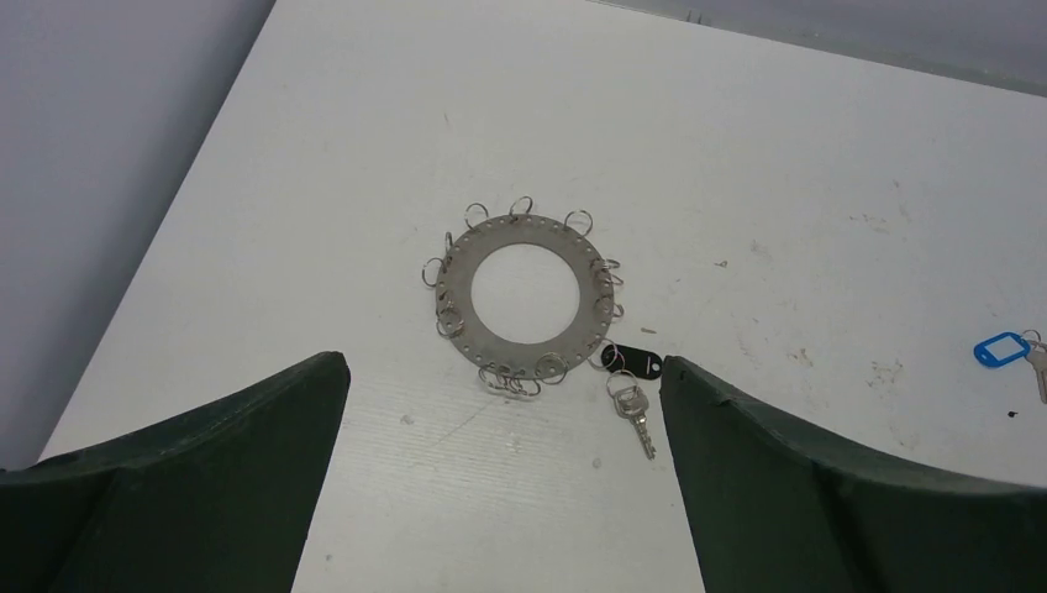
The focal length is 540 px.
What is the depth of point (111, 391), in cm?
36.6
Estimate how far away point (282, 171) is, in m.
0.446
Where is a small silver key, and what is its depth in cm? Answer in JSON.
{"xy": [630, 400], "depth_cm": 39.4}
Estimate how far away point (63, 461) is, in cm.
7.4
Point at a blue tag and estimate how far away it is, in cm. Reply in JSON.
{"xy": [994, 352], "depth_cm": 43.4}
